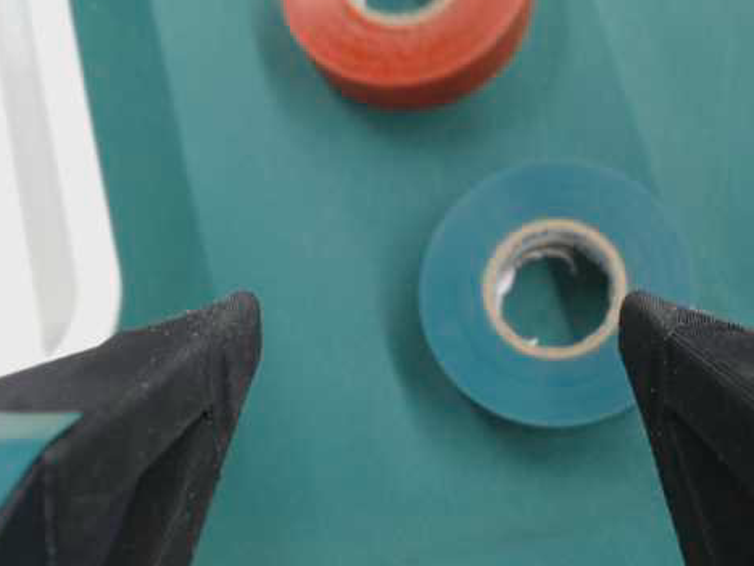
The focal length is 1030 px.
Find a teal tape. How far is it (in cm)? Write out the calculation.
Position in the image: (550, 381)
Opposite edges: (484, 408), (613, 171)
Size in the image = sqrt((613 - 484)^2 + (408 - 171)^2) = 270 px
Physical size: about 7.1 cm
Distance = focal length * physical size / size in the image = 1030 * 7.1 / 270 = 27.1 cm
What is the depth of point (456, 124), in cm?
29.9
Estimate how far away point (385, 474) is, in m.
0.277
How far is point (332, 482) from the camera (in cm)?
27.9
